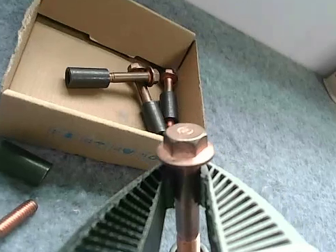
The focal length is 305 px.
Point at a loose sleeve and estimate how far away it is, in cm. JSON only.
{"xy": [18, 161], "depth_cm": 19.7}
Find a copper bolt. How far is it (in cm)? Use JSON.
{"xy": [185, 183], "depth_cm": 11.4}
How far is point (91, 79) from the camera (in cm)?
26.3
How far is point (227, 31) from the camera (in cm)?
51.3
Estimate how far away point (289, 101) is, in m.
0.51
